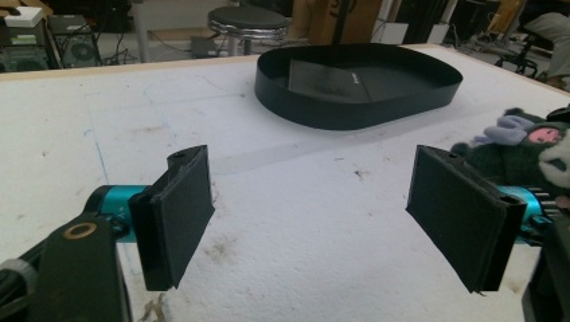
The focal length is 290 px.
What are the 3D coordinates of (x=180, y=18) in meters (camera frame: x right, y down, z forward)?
(-0.594, -0.815, 1.650)

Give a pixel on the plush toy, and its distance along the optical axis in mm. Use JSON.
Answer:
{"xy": [511, 141], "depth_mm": 239}

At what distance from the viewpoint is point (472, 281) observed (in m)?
0.076

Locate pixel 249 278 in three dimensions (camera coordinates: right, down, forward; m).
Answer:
(-0.019, 0.062, 0.153)

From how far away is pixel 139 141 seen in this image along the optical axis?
0.231m

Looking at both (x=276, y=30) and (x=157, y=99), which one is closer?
(x=157, y=99)

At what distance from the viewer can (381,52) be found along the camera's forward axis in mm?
459

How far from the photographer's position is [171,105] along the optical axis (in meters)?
0.281

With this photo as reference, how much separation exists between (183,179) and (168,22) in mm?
1840

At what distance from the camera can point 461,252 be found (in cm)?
8.0

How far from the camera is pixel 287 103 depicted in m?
0.280

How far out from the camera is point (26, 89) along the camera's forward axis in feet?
0.889

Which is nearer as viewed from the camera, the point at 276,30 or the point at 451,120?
the point at 451,120

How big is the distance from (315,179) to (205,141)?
96 mm

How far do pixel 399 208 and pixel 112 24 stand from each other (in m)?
2.669

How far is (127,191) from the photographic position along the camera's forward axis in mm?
80

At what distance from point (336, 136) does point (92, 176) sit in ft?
0.655

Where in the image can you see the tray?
[356,101]

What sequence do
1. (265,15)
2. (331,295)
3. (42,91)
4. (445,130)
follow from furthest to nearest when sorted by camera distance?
(265,15) > (445,130) > (42,91) > (331,295)
